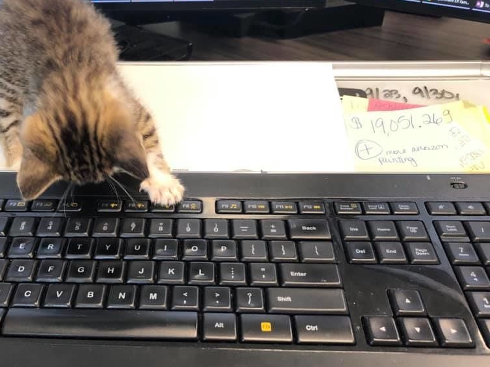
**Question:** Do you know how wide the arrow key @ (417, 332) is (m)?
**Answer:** 0.018m.

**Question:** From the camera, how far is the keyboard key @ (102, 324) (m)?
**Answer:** 0.350m.

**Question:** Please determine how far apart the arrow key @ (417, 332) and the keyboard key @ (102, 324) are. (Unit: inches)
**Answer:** 7.0in.

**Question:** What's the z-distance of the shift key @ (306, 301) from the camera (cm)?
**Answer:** 35.6cm.

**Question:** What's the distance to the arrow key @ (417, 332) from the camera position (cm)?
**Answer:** 33.9cm.

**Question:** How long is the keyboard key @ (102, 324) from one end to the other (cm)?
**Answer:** 11.1cm.

